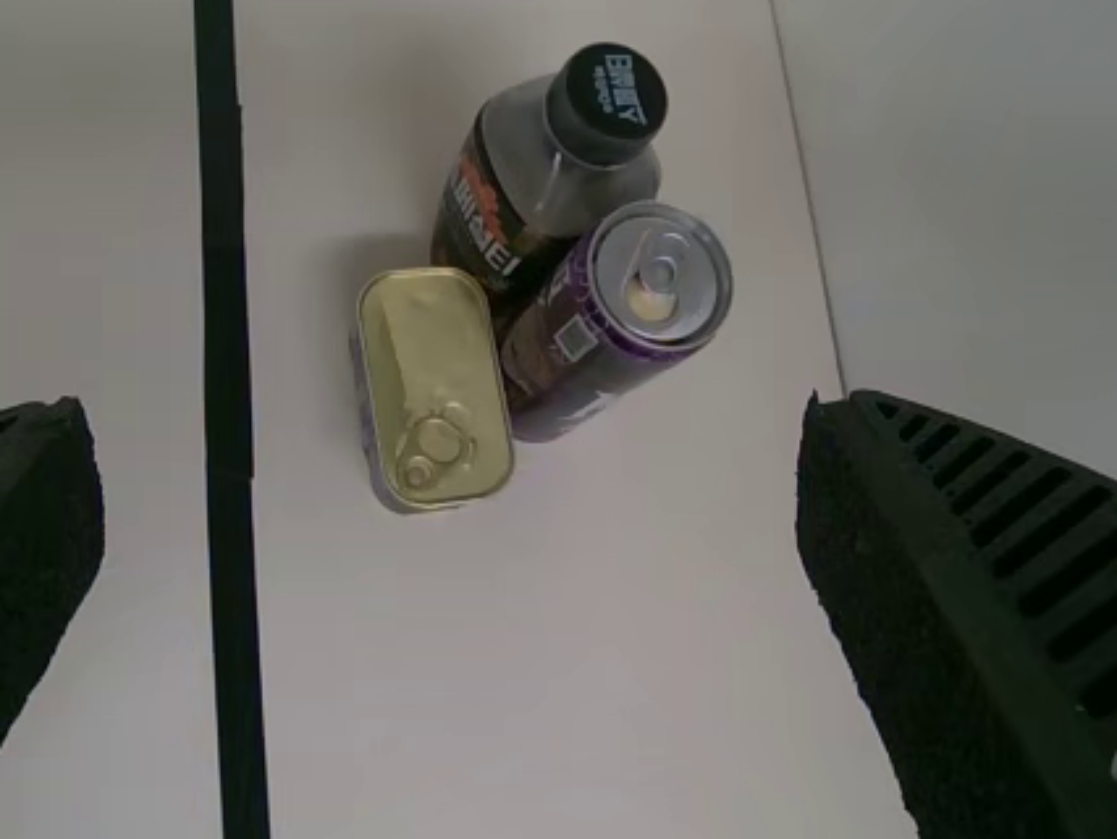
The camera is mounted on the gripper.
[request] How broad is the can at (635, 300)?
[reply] About 52mm
